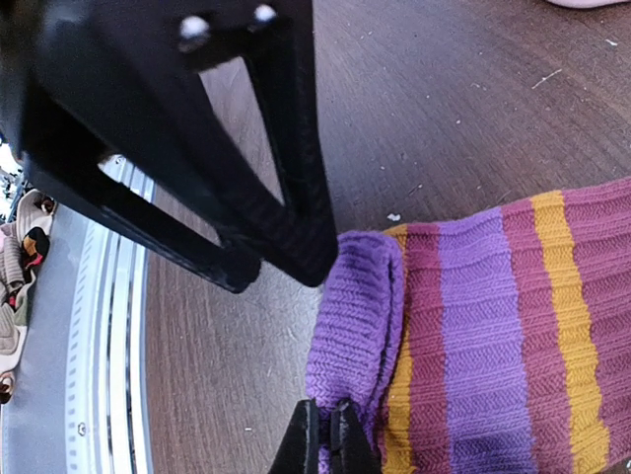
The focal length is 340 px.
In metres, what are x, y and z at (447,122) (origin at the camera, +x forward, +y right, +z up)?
(0.123, 0.051, 0.045)

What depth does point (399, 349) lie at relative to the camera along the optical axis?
3.47 inches

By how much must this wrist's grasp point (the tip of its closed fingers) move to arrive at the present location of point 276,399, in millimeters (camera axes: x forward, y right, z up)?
(20, -18, -6)

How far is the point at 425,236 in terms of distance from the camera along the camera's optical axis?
0.099 m

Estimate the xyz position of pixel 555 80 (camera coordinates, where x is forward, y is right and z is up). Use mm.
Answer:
(102, 95, 62)

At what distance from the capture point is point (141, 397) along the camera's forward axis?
0.152 metres

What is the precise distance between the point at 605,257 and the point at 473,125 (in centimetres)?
7.0

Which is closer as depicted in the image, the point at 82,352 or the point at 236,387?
the point at 236,387

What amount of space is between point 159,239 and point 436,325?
0.256 ft

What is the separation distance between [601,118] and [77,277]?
39.7 cm

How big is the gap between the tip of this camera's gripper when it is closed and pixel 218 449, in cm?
6.0

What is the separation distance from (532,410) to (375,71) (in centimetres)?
16.2

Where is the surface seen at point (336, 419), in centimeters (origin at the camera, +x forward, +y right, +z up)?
(8.0, 0.4, -4.9)

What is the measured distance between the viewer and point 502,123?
109mm

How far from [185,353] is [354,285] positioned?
0.099 metres

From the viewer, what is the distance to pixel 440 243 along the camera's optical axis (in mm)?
96

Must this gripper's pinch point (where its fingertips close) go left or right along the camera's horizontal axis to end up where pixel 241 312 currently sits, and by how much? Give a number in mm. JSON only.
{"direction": "left", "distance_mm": 36}

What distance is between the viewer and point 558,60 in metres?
0.104

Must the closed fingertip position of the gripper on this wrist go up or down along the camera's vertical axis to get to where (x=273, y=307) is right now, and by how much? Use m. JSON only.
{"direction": "up", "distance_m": 0.026}

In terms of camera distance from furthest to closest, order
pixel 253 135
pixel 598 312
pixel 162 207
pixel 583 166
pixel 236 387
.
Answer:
1. pixel 162 207
2. pixel 253 135
3. pixel 236 387
4. pixel 583 166
5. pixel 598 312

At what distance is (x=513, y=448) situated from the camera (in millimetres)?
61

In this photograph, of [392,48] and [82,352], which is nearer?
[392,48]

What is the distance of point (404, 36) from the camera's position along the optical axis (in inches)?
6.33

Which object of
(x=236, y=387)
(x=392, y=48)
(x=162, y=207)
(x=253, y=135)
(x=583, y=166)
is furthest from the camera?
(x=162, y=207)

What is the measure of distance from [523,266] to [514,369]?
0.092 ft

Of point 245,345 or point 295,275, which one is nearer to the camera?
point 295,275

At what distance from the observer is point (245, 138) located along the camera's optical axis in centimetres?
19.5
